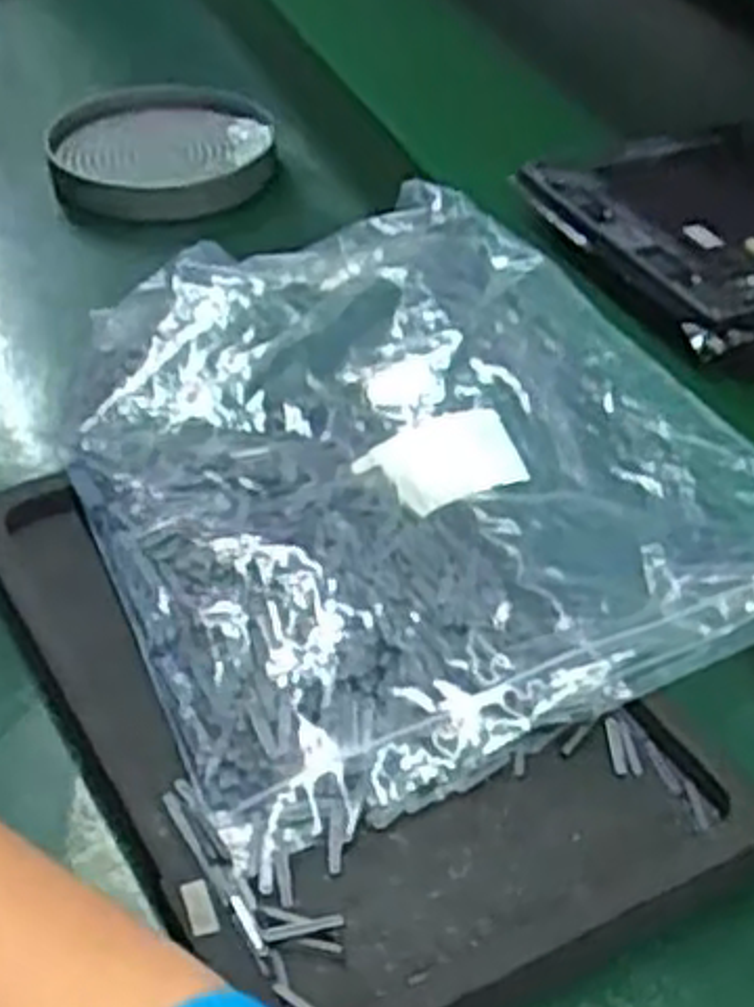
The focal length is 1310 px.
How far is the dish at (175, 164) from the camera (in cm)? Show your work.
Edge pixels: (45, 155), (277, 155)
True size ≈ 11.8 cm
Size in the image = 277 − 45 = 232 px
Depth = focal length × true size / size in the image = 1310 × 11.8 / 232 = 66.6 cm
